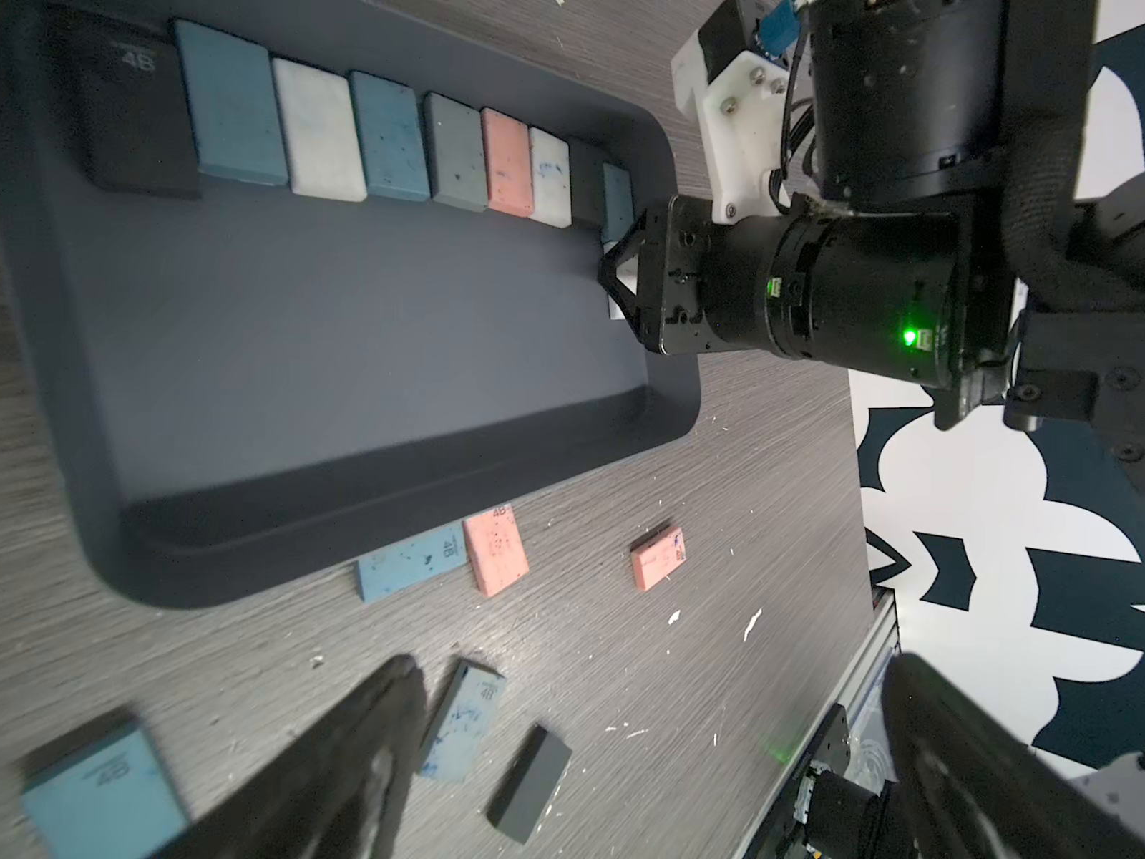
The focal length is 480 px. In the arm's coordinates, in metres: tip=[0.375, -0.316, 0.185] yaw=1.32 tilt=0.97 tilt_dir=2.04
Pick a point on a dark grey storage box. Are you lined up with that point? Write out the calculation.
Dark grey storage box: pixel (318, 536)
Spot straight below the gripper: (371, 572)
Error right in the picture ≈ -0.022 m
Error up in the picture ≈ 0.016 m
Picture right, in the arm's axes = (cos(yaw), sin(yaw)) = (cos(1.32), sin(1.32)) = (0.248, 0.969)
Picture up, in the arm's axes = (-sin(yaw), cos(yaw)) = (-0.969, 0.248)
Move = error right × picture right + error up × picture up = -0.022 × (0.248, 0.969) + 0.016 × (-0.969, 0.248) = (-0.021, -0.017) m
Target = tip + move = (0.375, -0.316) + (-0.021, -0.017) = (0.354, -0.333) m
Distance to move = √((-0.021)² + (-0.017)²) = 0.027 m
Lined up (within 0.02 m)? 0.027 ≥ 0.02, so no
